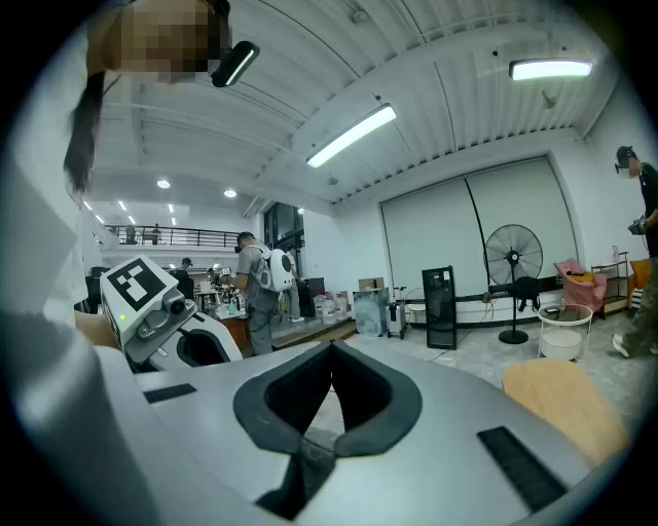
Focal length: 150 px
What's the z-distance of the surface at 326,158 from the camera in centimeters? -> 180 centimeters
The surface at 349,236 from the surface at 410,287, distance in centimeters? -> 181 centimeters
Work out how far the surface at 326,158 is from the surface at 449,332. (in centimeters) -> 278 centimeters
